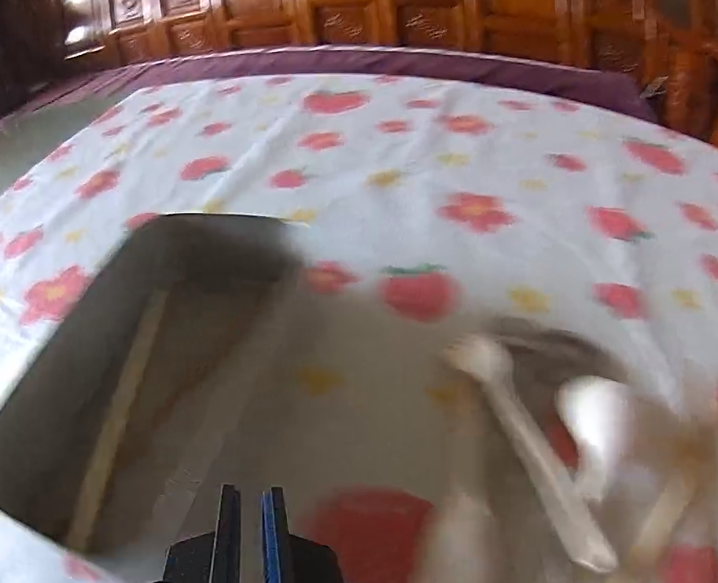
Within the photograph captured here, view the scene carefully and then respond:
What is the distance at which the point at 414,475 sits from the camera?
0.217 m

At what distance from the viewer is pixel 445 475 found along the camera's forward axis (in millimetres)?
216

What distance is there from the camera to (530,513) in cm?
20.0

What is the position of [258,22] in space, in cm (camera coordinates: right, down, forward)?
(-23.7, -78.8, 122.5)

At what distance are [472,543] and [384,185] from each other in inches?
11.70

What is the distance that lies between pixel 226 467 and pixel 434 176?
0.985ft

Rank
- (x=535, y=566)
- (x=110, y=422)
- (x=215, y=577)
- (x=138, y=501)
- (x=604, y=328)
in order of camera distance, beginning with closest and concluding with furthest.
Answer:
(x=215, y=577) → (x=535, y=566) → (x=138, y=501) → (x=110, y=422) → (x=604, y=328)

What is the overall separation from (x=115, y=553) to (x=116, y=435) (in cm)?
7.1

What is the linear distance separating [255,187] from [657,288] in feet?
1.105

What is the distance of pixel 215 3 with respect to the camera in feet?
4.002

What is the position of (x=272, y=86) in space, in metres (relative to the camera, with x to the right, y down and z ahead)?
(-0.104, -0.287, 0.624)

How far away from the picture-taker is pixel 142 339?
0.938ft

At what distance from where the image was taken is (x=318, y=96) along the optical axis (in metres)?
0.579

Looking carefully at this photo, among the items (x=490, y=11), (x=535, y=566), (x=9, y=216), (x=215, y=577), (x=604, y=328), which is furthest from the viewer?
(x=490, y=11)

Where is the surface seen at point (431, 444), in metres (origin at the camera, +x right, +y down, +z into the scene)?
(0.037, 0.073, 0.229)

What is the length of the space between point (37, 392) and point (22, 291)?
0.599ft

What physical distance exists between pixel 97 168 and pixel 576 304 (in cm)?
50.9

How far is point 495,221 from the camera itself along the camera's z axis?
0.362m

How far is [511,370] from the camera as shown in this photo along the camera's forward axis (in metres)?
0.240

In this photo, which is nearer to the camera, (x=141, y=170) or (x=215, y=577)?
(x=215, y=577)

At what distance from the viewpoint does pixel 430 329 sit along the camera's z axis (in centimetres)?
28.4

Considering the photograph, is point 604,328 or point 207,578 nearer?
point 207,578

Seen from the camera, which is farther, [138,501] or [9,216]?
[9,216]
